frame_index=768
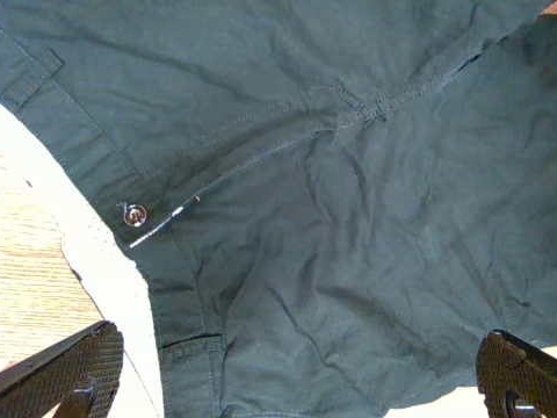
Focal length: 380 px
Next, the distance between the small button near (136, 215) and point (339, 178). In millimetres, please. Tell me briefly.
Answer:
Roughly 158 millimetres in a straight line.
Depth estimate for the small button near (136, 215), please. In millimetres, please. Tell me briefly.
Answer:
290 millimetres, roughly.
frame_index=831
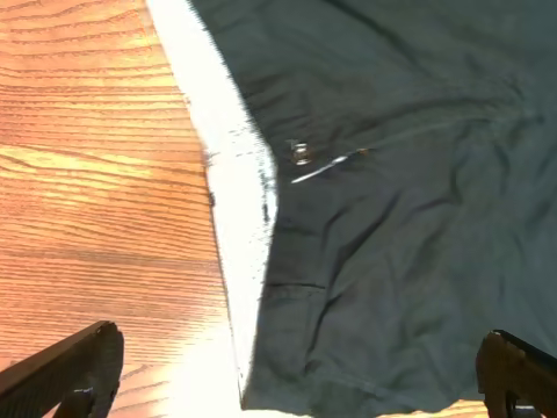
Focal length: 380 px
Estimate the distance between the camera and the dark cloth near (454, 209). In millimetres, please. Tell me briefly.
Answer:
About 311 millimetres.
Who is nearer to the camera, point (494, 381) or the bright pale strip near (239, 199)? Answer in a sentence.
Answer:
Point (494, 381) is closest.
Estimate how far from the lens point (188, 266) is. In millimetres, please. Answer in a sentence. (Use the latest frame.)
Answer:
That's 299 millimetres.
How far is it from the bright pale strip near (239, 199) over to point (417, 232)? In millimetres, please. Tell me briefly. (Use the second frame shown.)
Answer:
Approximately 150 millimetres.
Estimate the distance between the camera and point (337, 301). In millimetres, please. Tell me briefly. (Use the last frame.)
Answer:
Maybe 315 millimetres.
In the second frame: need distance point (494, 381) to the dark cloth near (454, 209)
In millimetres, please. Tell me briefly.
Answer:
251 millimetres
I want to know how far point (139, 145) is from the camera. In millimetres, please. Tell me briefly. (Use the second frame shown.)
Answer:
Approximately 282 millimetres.
